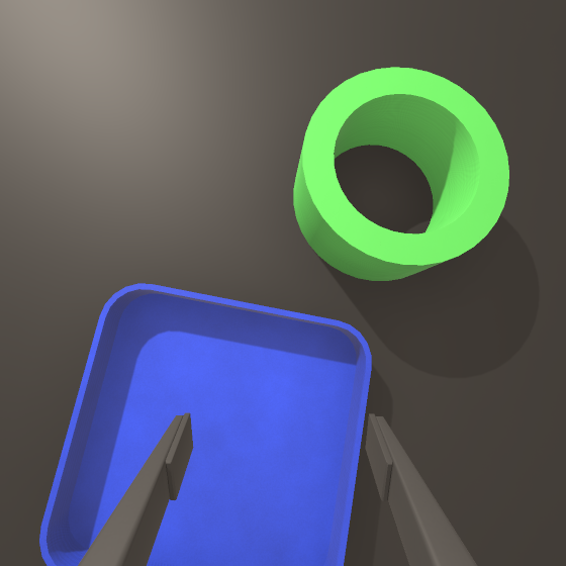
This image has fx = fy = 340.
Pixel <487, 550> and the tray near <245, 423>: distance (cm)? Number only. 15.4
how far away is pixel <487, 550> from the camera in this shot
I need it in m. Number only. 0.192
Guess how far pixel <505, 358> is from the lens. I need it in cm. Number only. 20.9
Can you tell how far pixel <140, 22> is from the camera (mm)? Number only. 229
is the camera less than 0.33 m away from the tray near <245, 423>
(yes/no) Yes.
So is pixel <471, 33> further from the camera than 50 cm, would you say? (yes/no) No.
